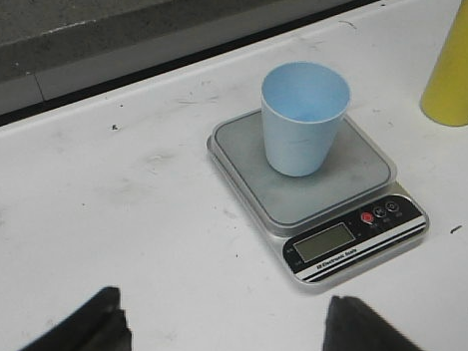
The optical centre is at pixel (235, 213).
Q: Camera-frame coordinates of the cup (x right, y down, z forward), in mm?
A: (64, -108, 449)
